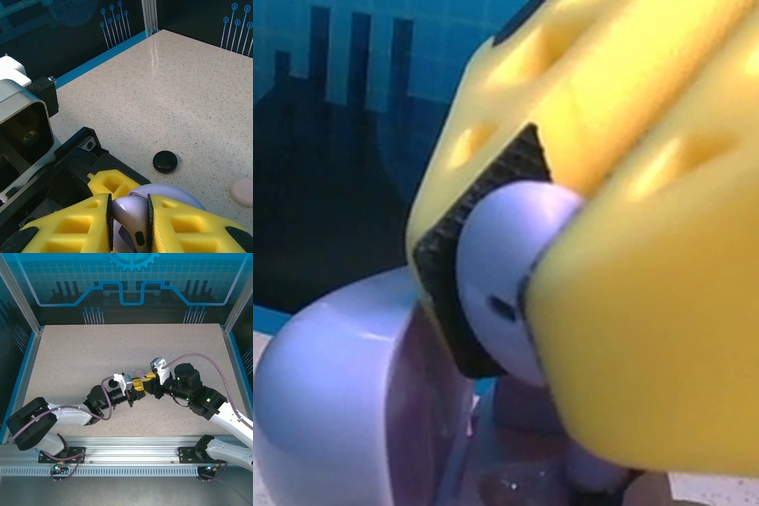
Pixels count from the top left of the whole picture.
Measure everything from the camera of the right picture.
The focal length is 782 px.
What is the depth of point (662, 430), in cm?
4.9
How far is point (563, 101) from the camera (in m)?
0.068
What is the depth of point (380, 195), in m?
0.737
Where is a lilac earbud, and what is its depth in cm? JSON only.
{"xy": [509, 277], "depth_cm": 5.5}
